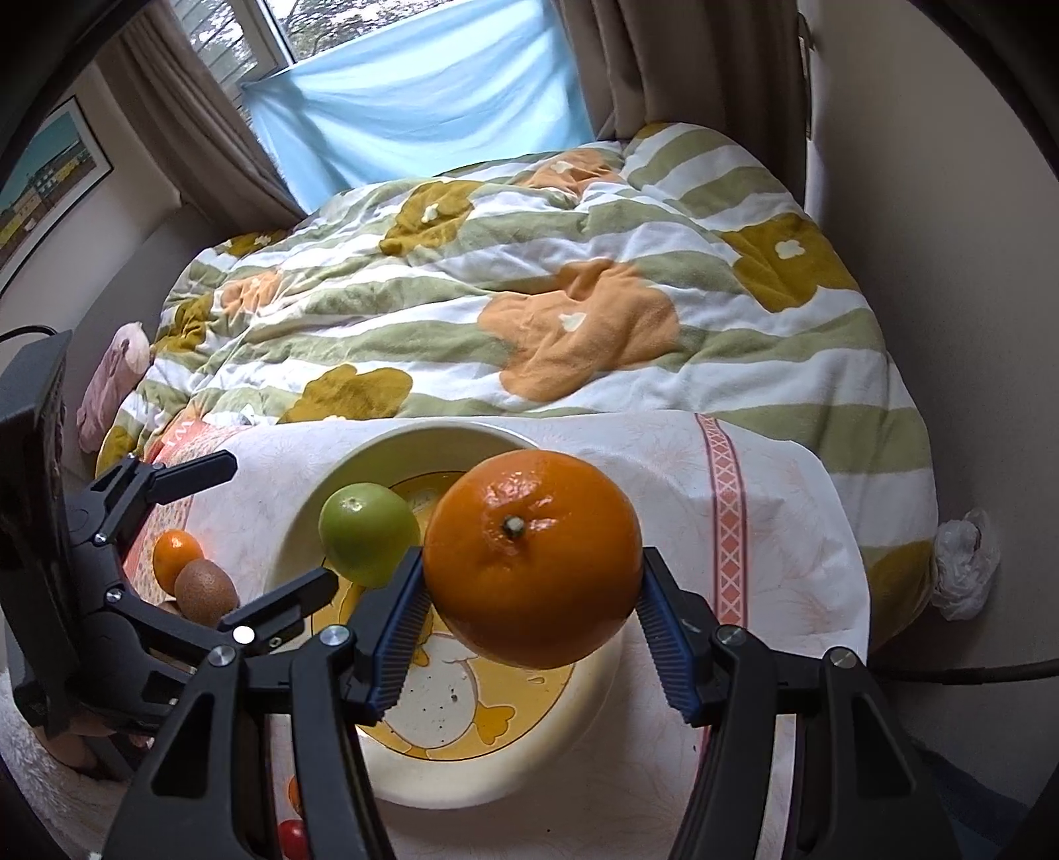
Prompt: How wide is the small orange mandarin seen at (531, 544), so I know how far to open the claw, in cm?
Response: 5.4

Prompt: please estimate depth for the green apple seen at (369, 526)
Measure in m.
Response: 0.175

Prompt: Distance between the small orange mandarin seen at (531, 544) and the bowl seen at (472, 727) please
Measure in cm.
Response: 13.6

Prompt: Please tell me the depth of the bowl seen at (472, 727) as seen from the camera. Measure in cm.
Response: 15.9

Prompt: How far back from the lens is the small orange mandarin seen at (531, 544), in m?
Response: 0.085

